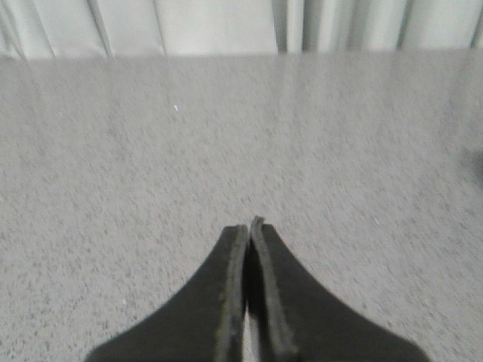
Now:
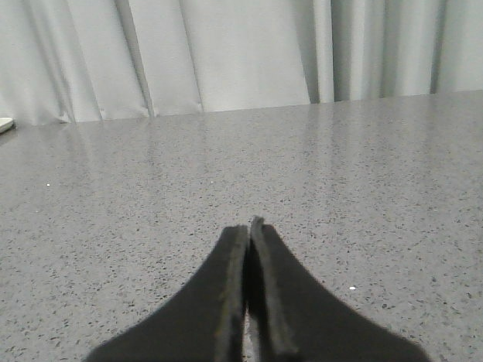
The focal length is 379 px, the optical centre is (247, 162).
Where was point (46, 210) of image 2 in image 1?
[9, 192]
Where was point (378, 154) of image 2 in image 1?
[335, 135]
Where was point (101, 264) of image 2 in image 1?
[71, 268]
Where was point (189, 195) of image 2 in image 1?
[152, 180]
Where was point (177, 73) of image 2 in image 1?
[136, 11]
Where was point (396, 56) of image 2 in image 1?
[369, 5]
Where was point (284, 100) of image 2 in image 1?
[251, 47]
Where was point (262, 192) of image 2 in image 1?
[223, 180]
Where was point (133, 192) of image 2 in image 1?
[96, 171]
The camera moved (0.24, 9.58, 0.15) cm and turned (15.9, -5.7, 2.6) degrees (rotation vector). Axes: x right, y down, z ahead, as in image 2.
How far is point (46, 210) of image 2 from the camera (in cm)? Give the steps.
Match in image 1: (9, 192)
Lens distortion: small
With the camera's turn undone = (9, 192) rotated by (-15.9, 5.7, -2.6) degrees = (49, 309)
Shift in y = 309 - 210 = 99 px
Pixels from centre = 309 - 162 = 147 px
Depth = (focal length * move down - pixels from centre * move ahead) / shift = (379 * 9.58 - 147 * 0.15) / 99 = (3630.82 - 22.05) / 99 = 3608.77 / 99 = 36.5 cm
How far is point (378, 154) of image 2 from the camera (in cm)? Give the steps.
Match in image 1: (335, 135)
Lens distortion: small
With the camera's turn undone = (335, 135) rotated by (-15.9, 5.7, -2.6) degrees = (379, 237)
Shift in y = 237 - 154 = 83 px
Pixels from centre = 237 - 162 = 75 px
Depth = (focal length * move down - pixels from centre * move ahead) / shift = (379 * 9.58 - 75 * 0.15) / 83 = (3630.82 - 11.25) / 83 = 3619.57 / 83 = 43.6 cm
